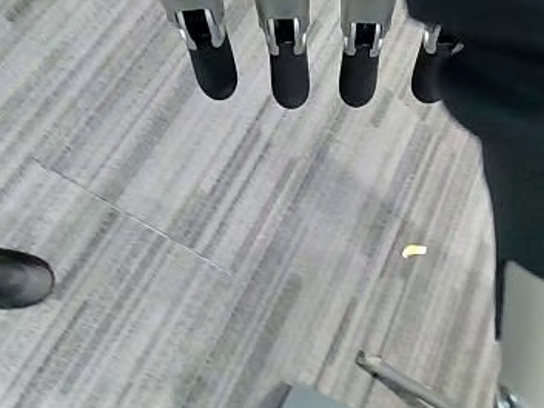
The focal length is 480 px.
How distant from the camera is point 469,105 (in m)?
0.061

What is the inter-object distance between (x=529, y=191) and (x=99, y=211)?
0.632m

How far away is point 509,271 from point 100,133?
0.638 meters

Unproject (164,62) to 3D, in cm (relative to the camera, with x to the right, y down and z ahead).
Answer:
(-14.4, -19.5, 69.1)

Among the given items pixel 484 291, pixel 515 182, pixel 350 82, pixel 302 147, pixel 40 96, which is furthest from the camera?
pixel 484 291

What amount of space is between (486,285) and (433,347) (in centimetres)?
19.2

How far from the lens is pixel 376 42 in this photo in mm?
164

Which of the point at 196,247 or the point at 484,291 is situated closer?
the point at 196,247

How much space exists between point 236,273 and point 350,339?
231 millimetres

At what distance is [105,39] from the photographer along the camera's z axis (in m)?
0.663

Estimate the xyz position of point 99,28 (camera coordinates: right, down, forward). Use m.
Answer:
(-0.217, -0.226, 0.660)

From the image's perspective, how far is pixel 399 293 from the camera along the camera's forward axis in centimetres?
84.0

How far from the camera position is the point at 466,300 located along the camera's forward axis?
917 mm

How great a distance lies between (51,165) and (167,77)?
0.186m

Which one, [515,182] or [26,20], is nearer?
[515,182]

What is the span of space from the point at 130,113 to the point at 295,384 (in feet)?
1.481

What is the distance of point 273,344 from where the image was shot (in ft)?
2.384

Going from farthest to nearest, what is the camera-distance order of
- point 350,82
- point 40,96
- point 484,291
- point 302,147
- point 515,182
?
1. point 484,291
2. point 302,147
3. point 40,96
4. point 350,82
5. point 515,182

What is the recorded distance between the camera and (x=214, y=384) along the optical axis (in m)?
0.685

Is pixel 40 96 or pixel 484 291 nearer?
pixel 40 96

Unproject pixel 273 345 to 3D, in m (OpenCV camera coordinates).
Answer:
(0.004, 0.212, 0.726)

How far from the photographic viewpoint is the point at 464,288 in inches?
36.12

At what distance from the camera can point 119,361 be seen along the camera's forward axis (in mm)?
639
